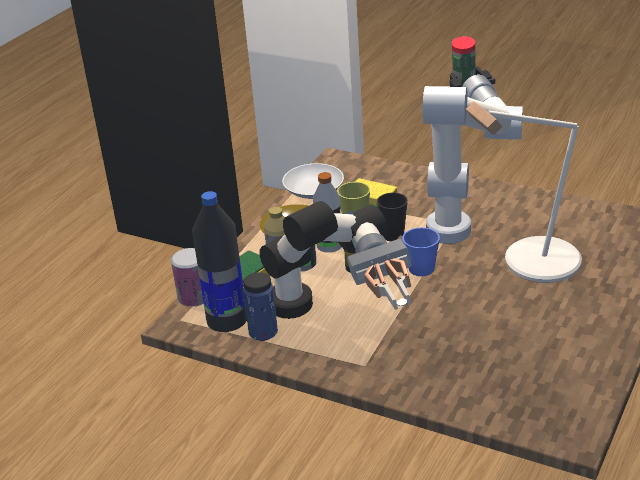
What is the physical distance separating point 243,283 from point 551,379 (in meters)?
0.64

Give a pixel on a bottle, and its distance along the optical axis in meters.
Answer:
[463, 58], 2.701 meters

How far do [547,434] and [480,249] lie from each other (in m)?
0.60

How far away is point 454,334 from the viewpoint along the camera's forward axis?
7.275 ft

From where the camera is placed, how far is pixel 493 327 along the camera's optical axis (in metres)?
2.23

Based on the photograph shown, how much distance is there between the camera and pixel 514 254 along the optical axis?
2.41 meters

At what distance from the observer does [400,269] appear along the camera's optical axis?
6.748ft

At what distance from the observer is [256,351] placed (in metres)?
2.21

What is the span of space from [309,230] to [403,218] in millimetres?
455

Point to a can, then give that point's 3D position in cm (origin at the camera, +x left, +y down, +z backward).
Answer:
[187,277], at (28.3, 8.0, -230.6)

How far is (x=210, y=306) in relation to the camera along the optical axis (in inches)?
88.36

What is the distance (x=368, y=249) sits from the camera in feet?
6.84

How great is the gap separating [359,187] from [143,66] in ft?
4.18

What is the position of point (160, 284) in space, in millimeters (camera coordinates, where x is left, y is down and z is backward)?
(553, 154, -3740)

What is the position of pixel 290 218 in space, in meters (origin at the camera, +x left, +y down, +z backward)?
(0.057, -0.042, -2.093)

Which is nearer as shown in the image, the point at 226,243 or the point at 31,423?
the point at 226,243

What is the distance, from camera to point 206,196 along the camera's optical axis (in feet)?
7.00

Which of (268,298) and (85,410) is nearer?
(268,298)

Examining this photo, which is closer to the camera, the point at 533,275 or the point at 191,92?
the point at 533,275
